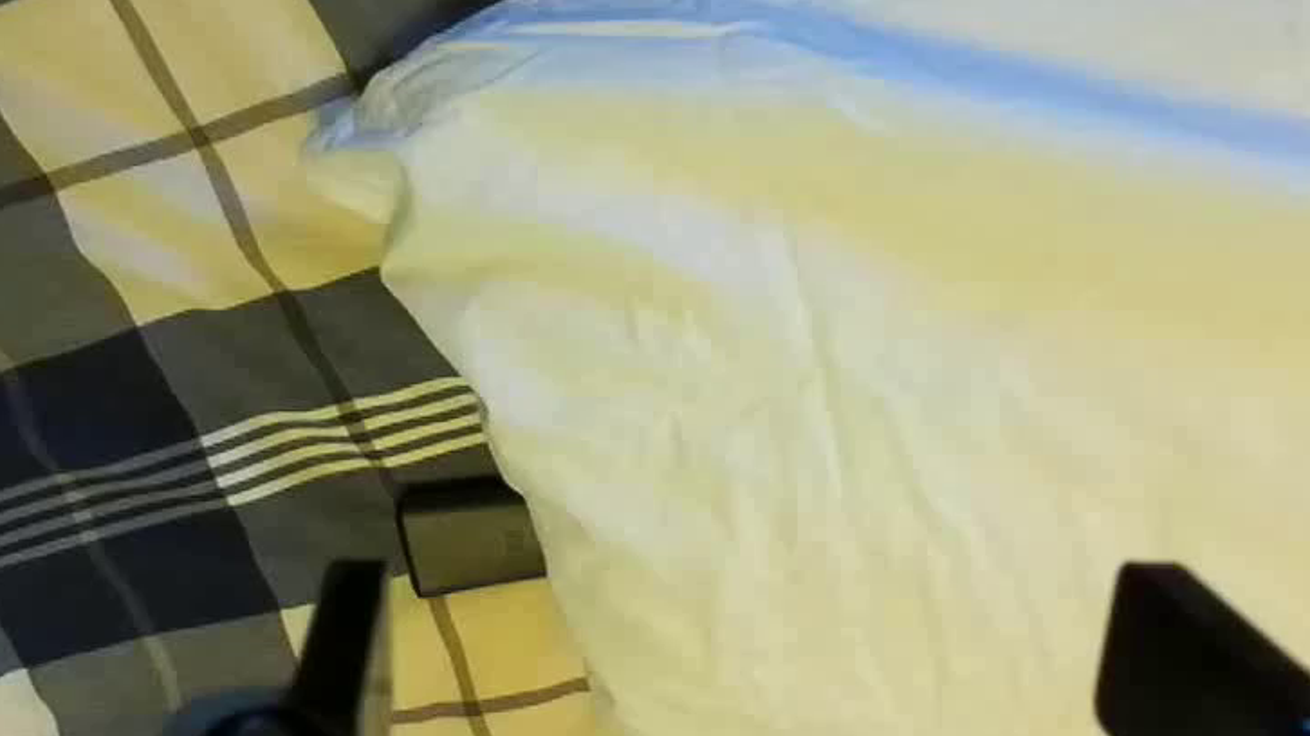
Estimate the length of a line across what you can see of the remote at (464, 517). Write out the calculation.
True span ≈ 5.7 cm
Edges: (457, 475), (477, 589)
Span in the image = √((477 − 457)² + (589 − 475)²) = 116 px
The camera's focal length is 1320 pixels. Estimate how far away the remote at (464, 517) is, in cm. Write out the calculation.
Depth = focal length × true span ÷ span in the image = 1320 × 5.7 ÷ 116 = 64.9 cm
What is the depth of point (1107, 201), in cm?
43.0
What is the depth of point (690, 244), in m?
0.476
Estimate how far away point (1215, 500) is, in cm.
46.8
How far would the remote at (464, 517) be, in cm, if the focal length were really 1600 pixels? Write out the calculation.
Depth = focal length × true span ÷ span in the image = 1600 × 5.7 ÷ 116 = 78.6 cm
